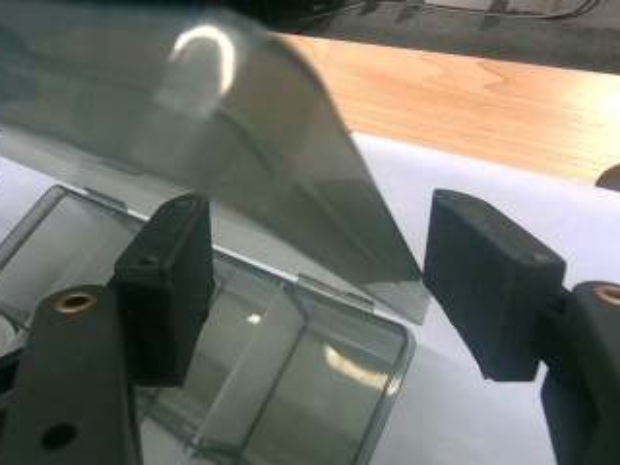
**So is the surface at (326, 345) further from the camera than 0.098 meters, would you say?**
yes

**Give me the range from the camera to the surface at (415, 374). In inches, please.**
6.8 inches, roughly.

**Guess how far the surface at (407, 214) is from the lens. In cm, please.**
Maybe 21.1 centimeters.

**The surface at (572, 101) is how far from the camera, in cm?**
25.2 centimeters, roughly.

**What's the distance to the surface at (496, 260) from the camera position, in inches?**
I'd say 3.1 inches.

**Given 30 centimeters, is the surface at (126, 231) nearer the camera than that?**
yes

